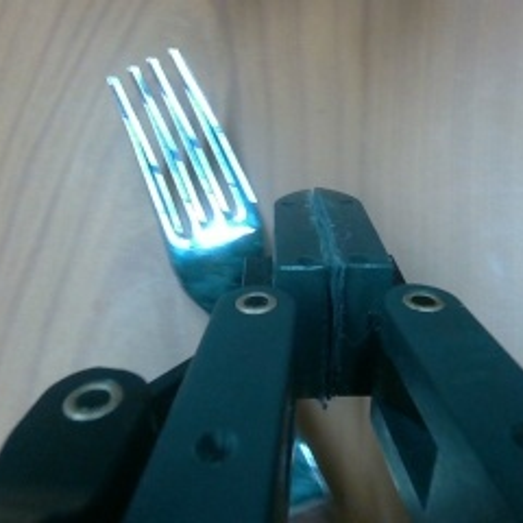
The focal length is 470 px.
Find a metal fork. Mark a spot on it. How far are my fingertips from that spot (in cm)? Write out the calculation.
Where the fingertips would meet: pixel (309, 241), depth ≈ 10.8 cm
Metal fork: pixel (201, 195), depth ≈ 11.9 cm
Forward = object depth − fingertip depth = 11.9 − 10.8 = 1.1 cm
Right of the fingertips ≈ -2.7 cm
Down from the fingertips ≈ -1.2 cm
Distance = √(forward² + right² + down²) = √(1.1² + (-2.7)² + (-1.2)²) = 3.2 cm
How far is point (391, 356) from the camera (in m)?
0.074
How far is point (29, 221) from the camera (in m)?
0.128
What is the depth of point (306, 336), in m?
0.085
